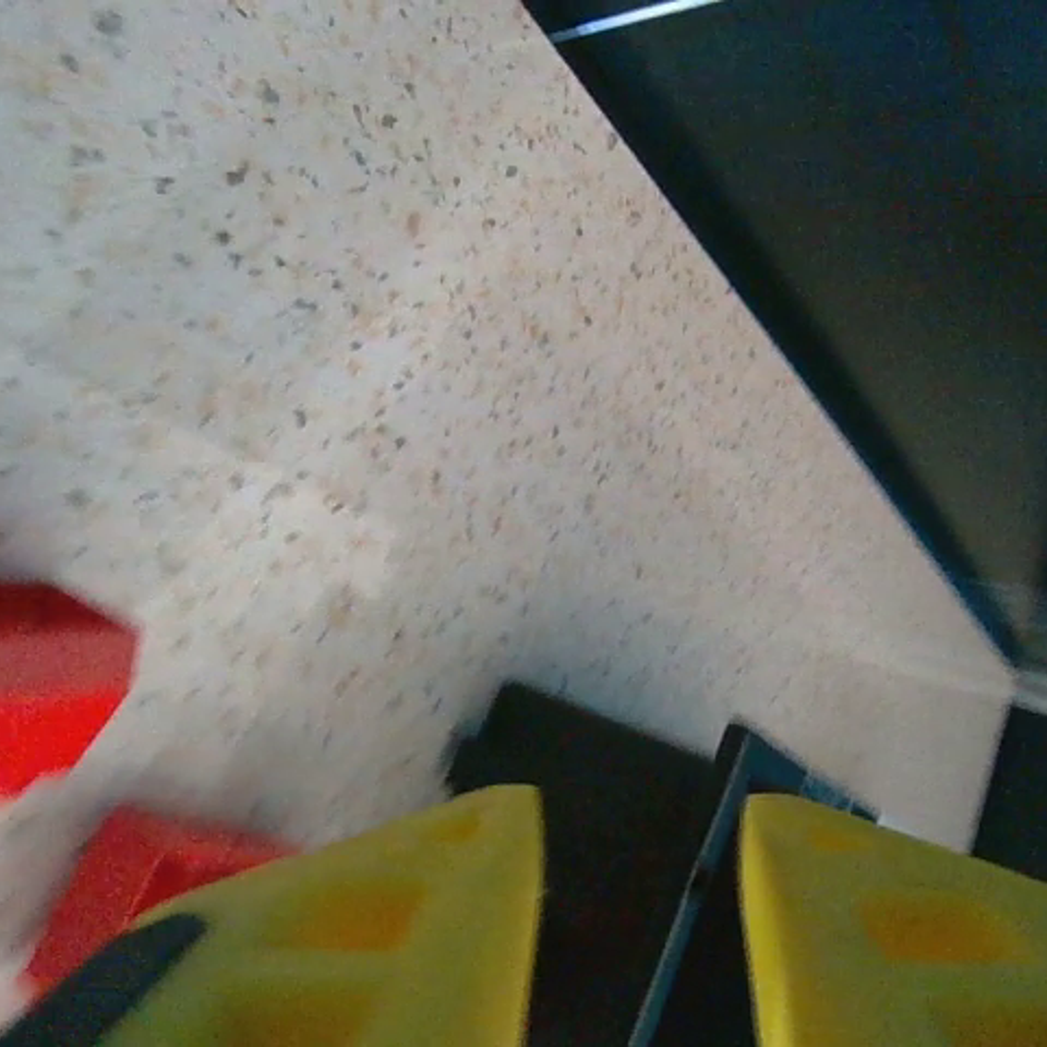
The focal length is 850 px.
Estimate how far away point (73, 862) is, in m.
0.155
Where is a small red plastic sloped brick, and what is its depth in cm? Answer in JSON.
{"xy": [29, 664], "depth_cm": 11.6}
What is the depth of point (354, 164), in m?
0.176
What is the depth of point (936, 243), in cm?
25.7
